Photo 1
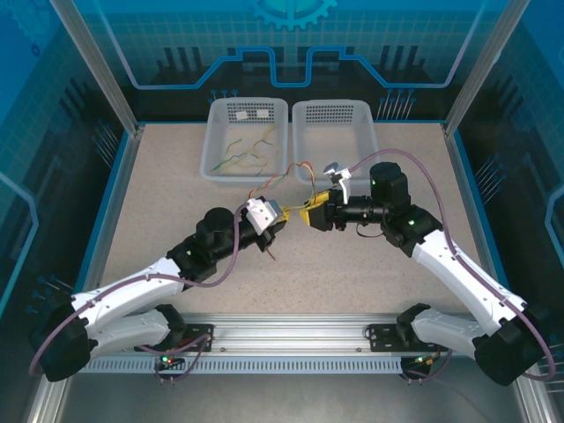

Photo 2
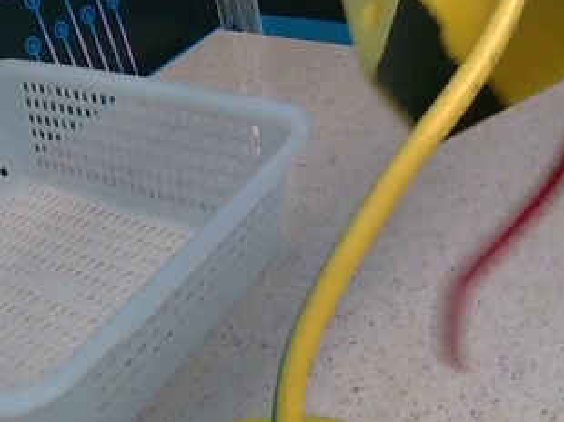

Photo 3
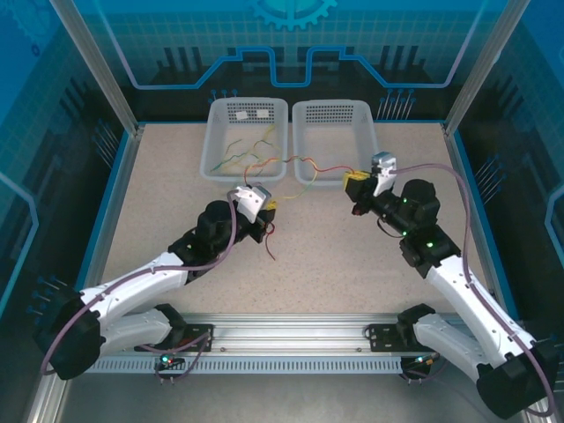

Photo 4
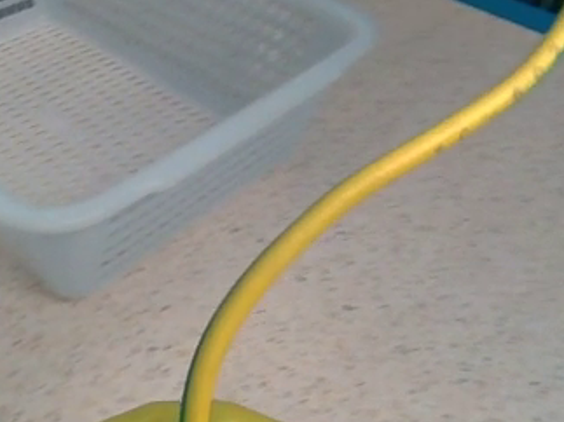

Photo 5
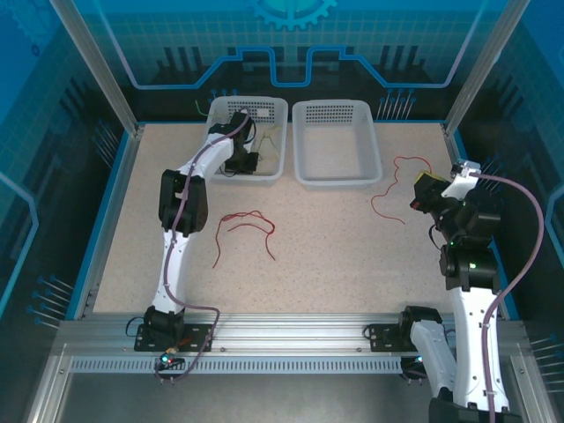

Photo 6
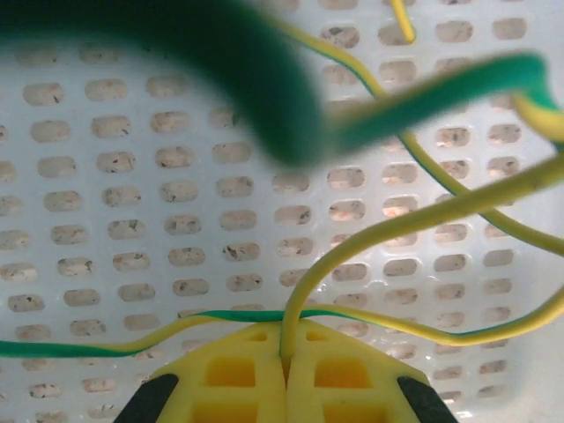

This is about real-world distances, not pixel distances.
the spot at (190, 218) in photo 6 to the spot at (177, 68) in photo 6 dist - 40 mm
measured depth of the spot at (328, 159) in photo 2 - 592 mm
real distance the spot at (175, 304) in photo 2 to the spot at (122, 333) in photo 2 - 64 mm
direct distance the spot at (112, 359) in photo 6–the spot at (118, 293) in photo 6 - 22 mm
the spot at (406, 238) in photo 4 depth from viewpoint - 436 mm
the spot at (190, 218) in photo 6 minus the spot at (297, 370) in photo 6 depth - 32 mm
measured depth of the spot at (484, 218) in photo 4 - 458 mm
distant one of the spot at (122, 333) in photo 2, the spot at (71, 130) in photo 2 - the spot at (71, 130) in photo 2
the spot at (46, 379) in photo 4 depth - 330 mm
